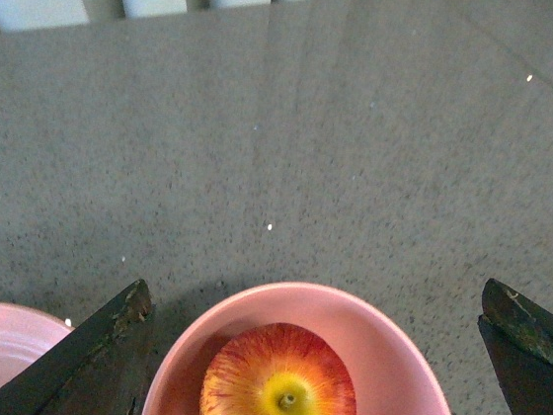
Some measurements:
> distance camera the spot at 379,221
About 299 mm.
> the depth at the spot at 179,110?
About 354 mm.
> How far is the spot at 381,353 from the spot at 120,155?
About 241 mm.
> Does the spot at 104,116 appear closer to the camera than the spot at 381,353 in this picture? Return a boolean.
False
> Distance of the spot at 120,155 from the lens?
About 313 mm.
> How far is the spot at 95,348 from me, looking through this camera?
About 73 mm.
